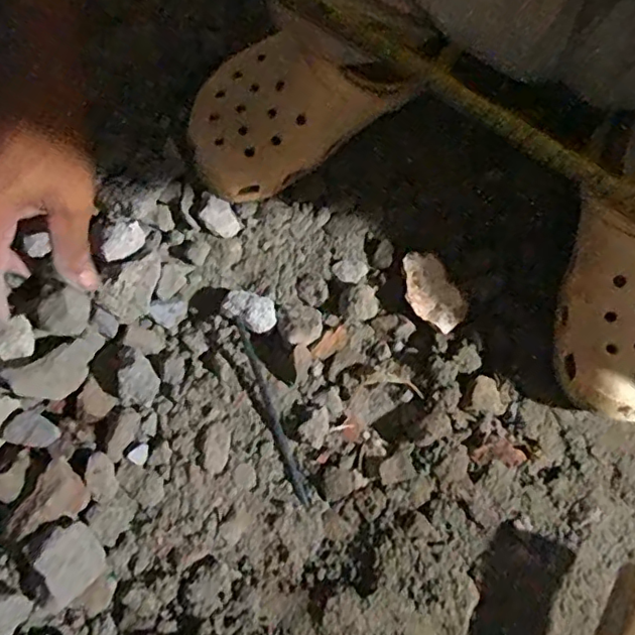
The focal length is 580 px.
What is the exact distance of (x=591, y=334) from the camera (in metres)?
0.389

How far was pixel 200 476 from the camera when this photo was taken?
15.98 inches

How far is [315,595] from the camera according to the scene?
0.382 metres

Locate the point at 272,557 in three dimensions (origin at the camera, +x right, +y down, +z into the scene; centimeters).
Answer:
(-3.0, 16.2, 39.2)

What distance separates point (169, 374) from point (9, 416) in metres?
0.112

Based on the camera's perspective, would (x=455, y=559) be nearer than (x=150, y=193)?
Yes

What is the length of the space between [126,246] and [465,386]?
274 millimetres

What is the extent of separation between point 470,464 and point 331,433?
0.099 metres

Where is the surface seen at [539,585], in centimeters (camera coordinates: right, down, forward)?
(14.7, 17.7, 38.4)

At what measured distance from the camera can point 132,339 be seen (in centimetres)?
43.8

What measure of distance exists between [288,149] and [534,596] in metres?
0.360

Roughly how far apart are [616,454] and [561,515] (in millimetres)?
60

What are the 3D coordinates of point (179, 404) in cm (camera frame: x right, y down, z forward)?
(-9.9, 6.3, 41.7)

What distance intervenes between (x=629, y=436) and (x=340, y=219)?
0.874ft

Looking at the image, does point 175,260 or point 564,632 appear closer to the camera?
point 564,632

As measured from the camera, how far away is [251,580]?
0.387 m

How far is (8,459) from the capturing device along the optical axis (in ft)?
1.302

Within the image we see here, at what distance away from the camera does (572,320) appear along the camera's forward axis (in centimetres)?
39.9

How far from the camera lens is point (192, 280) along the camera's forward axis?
17.71 inches

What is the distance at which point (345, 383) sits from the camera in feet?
1.409
